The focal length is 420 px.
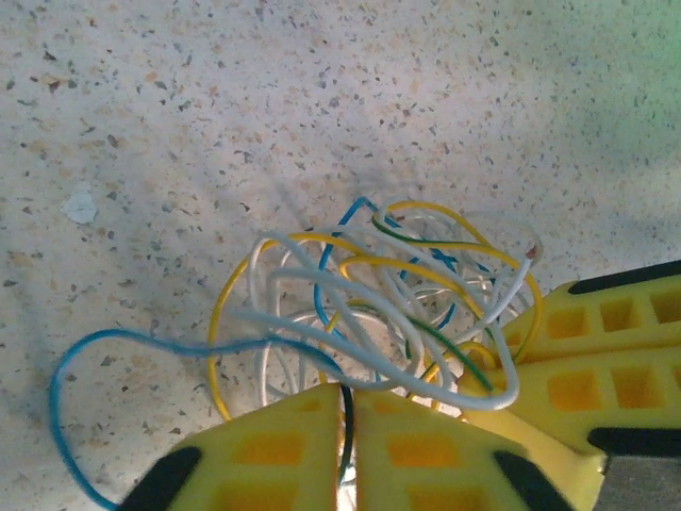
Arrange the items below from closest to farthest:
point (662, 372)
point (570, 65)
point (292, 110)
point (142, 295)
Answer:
point (662, 372) < point (142, 295) < point (292, 110) < point (570, 65)

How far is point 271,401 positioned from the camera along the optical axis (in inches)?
4.93

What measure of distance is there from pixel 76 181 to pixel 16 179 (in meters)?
0.013

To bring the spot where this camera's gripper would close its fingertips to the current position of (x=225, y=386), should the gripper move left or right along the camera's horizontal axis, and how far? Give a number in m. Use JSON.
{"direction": "left", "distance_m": 0.035}

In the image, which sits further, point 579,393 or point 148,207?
point 148,207

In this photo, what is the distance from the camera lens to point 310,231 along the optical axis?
0.431ft

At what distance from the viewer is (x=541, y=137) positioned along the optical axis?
0.594ft

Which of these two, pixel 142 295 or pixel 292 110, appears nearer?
pixel 142 295

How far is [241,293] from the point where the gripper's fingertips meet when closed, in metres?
0.049

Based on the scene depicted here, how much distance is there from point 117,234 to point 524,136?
16.0 centimetres

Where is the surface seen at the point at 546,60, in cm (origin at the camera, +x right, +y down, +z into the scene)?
(9.3, -8.8, 18.5)

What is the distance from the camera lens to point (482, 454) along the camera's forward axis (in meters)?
0.062

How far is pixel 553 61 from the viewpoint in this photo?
0.615 ft

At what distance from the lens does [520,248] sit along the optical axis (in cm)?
17.2

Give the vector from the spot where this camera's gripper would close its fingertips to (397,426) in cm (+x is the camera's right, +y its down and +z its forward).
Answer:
(0.9, -0.5, -2.2)

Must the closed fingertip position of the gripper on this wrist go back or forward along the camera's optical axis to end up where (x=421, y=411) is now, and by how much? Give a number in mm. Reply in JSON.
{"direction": "back", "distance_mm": 17}

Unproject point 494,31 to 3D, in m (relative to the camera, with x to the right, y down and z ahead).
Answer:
(0.065, -0.094, 0.173)

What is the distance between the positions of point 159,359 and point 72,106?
0.071 meters

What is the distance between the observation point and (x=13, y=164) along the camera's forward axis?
0.102 m

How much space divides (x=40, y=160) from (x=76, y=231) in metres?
0.020

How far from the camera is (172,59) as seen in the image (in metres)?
0.119

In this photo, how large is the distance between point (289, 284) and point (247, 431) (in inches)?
2.51

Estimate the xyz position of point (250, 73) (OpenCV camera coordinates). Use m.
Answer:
(-0.028, -0.056, 0.128)

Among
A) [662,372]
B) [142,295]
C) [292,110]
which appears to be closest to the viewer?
[662,372]

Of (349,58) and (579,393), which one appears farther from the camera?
(349,58)

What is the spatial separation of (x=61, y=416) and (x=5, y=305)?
31 mm

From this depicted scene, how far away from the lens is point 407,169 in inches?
5.92
